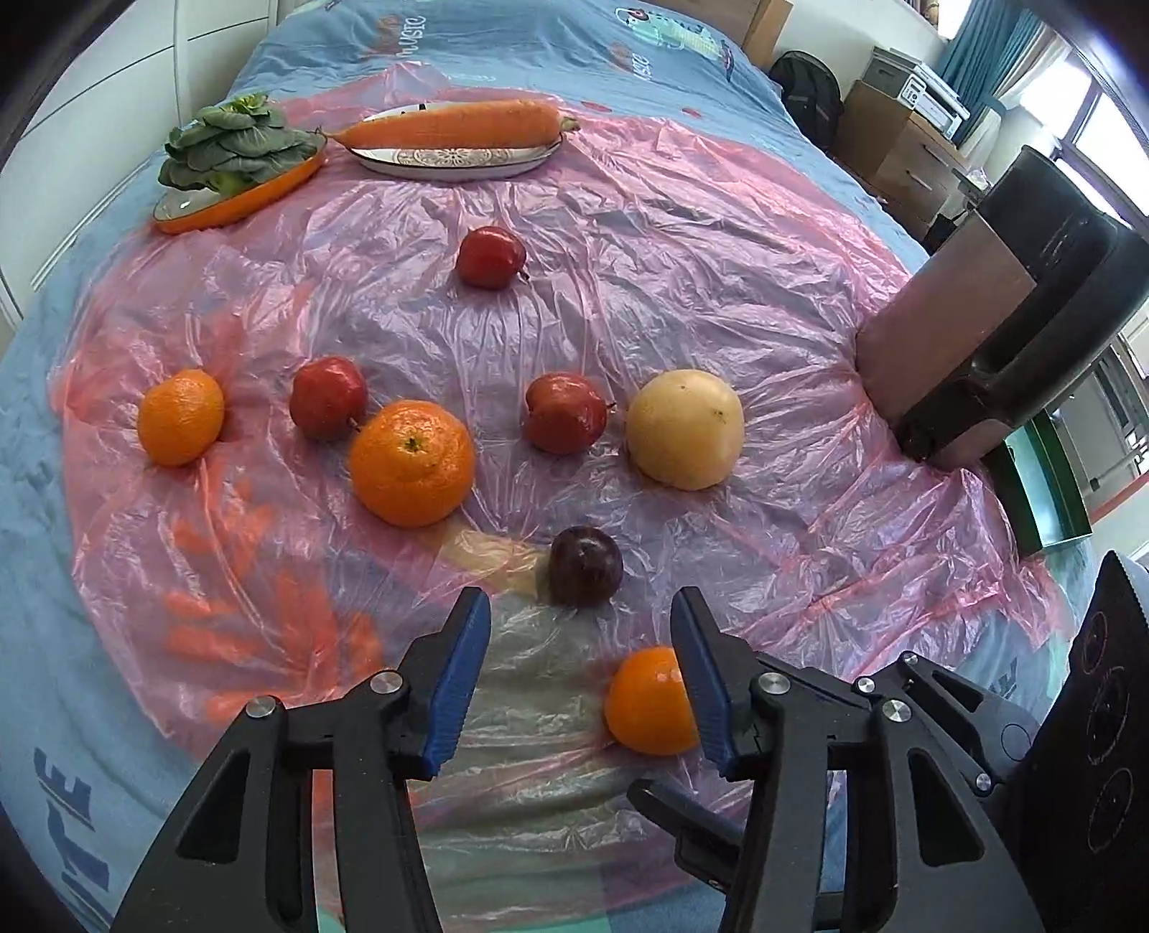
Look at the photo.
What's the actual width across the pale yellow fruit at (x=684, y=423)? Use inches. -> about 1.9 inches
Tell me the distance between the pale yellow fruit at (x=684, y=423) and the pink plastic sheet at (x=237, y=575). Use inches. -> about 6.9 inches
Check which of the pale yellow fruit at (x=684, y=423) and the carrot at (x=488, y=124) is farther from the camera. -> the carrot
